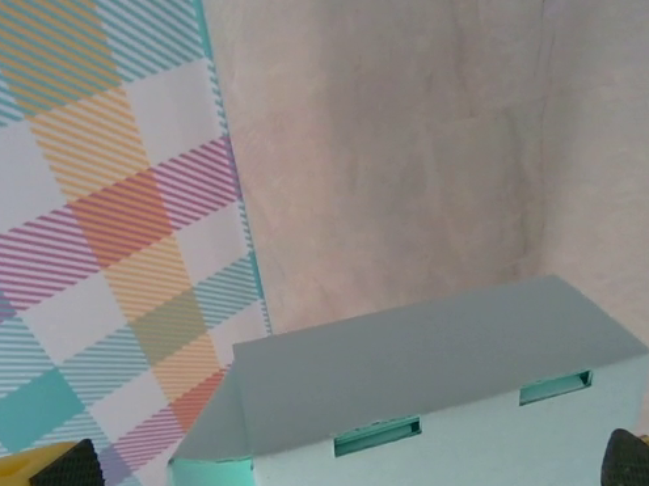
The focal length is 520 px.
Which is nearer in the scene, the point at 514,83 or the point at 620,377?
the point at 620,377

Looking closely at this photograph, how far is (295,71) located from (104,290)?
1.085ft

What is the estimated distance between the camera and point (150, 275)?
602mm

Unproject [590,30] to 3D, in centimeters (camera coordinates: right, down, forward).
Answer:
(11.6, -9.3, 22.4)

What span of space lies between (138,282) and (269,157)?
22.4cm

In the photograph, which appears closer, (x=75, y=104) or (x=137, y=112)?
(x=75, y=104)

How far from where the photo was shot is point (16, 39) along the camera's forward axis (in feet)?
1.366

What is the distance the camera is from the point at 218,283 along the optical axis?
679 mm

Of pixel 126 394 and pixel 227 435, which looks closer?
pixel 227 435

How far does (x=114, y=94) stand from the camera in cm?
48.3

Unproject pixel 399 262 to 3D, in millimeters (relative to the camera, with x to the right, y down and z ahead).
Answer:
(61, 16, 421)

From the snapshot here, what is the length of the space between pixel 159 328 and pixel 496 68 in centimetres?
51.9

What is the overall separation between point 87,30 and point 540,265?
0.404 m

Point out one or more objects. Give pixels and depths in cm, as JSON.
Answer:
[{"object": "box", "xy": [455, 478], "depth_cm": 12.2}]

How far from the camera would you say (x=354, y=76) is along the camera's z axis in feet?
1.169

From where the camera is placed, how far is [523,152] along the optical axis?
279mm

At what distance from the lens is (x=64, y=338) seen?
564mm

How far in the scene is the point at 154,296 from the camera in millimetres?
619
